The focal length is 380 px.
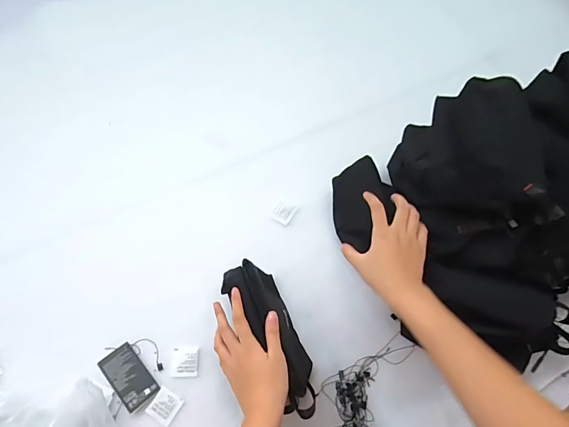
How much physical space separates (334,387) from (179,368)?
23.1 cm

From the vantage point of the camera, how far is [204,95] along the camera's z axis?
91.3cm

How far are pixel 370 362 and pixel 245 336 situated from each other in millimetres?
206

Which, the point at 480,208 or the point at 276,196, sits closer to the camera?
the point at 480,208

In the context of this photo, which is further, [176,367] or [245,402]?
[176,367]

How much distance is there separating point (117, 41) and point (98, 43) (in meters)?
0.043

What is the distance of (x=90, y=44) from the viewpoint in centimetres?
88.6

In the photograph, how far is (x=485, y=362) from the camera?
37.3cm

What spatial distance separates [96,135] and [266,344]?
60.8 cm

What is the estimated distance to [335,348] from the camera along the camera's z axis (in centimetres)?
57.3

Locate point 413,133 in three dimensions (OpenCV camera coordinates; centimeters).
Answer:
(20.8, -12.9, 60.7)

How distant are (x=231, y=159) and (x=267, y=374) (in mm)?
585

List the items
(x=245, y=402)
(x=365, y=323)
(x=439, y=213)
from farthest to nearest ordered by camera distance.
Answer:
(x=365, y=323), (x=439, y=213), (x=245, y=402)

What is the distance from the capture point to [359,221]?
59.8 centimetres

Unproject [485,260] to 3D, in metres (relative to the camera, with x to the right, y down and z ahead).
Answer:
(0.269, 0.063, 0.503)

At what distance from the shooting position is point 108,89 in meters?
0.851

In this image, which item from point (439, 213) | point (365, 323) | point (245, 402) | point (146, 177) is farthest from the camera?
point (146, 177)

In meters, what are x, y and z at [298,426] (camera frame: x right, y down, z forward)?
(0.020, 0.299, 0.528)

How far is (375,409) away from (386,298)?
0.641 ft

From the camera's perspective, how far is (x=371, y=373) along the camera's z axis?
55.5 cm

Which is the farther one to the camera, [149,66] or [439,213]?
[149,66]

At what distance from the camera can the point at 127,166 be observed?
0.832 metres

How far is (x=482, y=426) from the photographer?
351 mm
